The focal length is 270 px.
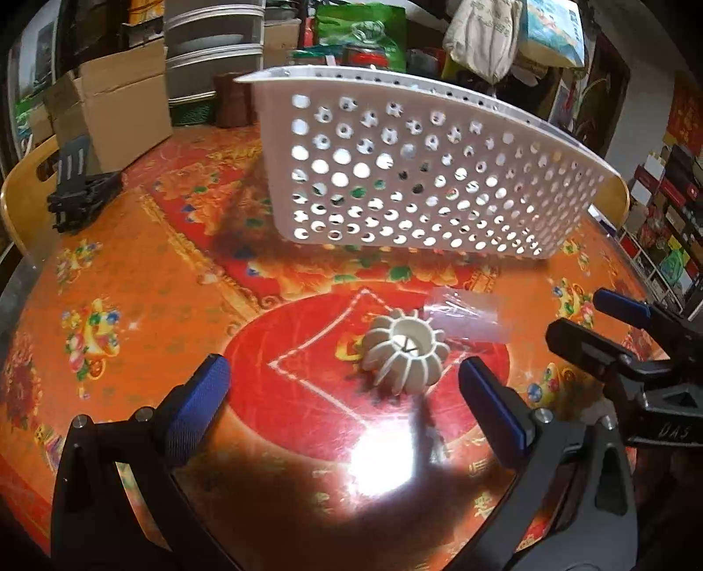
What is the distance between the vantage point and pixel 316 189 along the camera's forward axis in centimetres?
17.7

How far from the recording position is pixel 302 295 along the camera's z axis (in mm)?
201

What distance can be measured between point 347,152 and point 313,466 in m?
0.18

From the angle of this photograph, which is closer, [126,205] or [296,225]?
[296,225]

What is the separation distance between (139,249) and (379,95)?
25.5 centimetres

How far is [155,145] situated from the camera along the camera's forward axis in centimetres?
42.5

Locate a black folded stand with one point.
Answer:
(79, 189)

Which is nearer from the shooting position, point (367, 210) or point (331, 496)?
point (331, 496)

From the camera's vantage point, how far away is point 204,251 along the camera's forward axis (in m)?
0.22

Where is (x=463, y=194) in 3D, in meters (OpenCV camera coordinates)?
(0.086, -0.062, 0.176)

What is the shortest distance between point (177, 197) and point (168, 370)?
9.15 inches

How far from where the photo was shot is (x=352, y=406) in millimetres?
149

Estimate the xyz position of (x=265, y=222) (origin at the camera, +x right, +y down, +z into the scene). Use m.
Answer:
(-0.077, -0.058, 0.257)

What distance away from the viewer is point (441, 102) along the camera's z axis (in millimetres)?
122

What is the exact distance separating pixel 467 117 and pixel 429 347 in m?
0.14

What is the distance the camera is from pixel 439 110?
0.414 feet

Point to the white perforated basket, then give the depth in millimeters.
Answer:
[440, 185], 171 millimeters

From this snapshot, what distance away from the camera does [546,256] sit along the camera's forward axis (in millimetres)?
240
